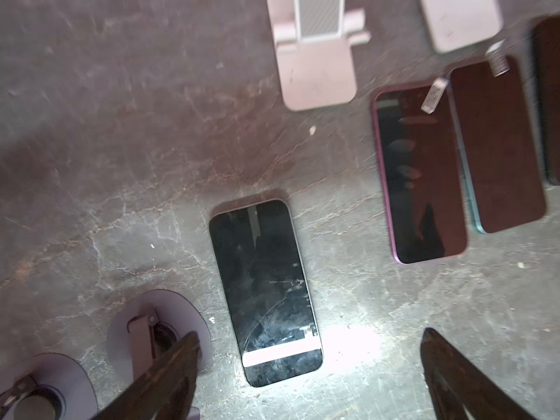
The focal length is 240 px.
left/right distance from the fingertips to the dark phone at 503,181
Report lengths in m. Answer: The side-to-side move that centers the gripper on the dark phone at 503,181 is 0.178 m right.
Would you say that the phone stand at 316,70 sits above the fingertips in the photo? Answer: Yes.
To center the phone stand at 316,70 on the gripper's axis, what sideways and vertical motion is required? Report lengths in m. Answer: In the tool frame, pointing the fingers straight at the phone stand at 316,70 calls for a shift of 0.006 m right and 0.095 m up.
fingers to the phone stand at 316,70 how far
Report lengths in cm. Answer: Right now, the phone stand at 316,70 is 19.9 cm from the gripper tips.
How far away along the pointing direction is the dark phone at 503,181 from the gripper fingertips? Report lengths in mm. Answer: The along-axis distance from the fingertips to the dark phone at 503,181 works out to 143 mm.
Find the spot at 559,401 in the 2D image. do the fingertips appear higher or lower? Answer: The fingertips are higher in the 2D image.
